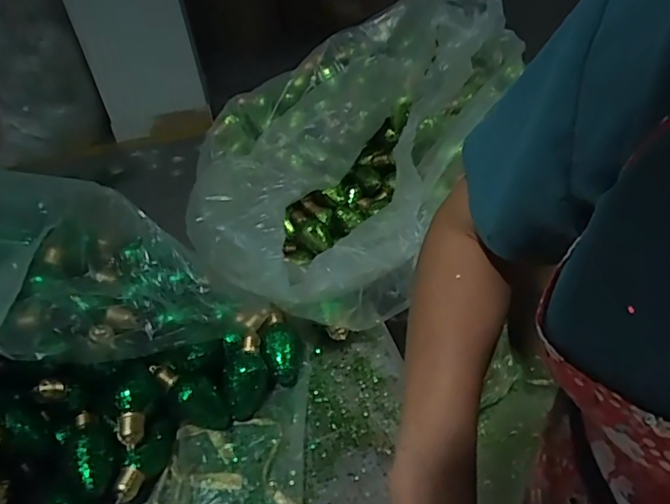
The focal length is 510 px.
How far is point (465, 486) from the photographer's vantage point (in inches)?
11.91

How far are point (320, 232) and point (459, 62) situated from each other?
12.84 inches

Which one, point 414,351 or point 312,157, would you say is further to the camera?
point 312,157

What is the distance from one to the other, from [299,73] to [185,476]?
0.702 meters

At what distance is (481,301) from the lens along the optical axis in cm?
35.4

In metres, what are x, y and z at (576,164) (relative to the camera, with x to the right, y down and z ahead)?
(0.126, -0.046, 0.266)

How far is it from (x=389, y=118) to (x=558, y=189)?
61.7 cm

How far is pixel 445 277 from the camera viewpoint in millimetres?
368

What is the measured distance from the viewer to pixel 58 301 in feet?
1.668

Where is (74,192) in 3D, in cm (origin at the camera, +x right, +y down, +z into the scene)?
(-28.2, -6.5, 55.6)

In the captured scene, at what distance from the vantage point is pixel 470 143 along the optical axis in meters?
0.370

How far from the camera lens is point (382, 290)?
0.623m

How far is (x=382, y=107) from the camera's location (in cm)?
83.2

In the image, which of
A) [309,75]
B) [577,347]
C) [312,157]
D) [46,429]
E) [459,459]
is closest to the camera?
[577,347]

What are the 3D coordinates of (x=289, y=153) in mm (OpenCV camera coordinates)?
(-78, -168, 869)

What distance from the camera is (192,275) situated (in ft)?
2.082

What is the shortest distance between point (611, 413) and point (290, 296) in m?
0.347

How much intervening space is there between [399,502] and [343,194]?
646 mm

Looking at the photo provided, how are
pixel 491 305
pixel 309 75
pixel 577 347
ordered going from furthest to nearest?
pixel 309 75 > pixel 491 305 > pixel 577 347

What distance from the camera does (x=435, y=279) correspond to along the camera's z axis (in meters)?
0.375

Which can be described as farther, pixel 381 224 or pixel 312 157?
pixel 312 157

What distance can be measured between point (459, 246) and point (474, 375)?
0.296ft
